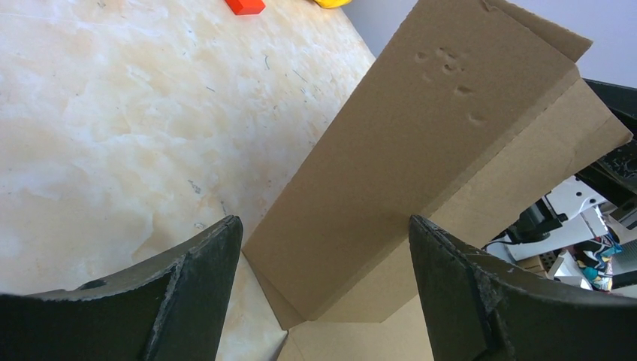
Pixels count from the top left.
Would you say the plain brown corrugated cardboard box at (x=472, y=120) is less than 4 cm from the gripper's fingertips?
No.
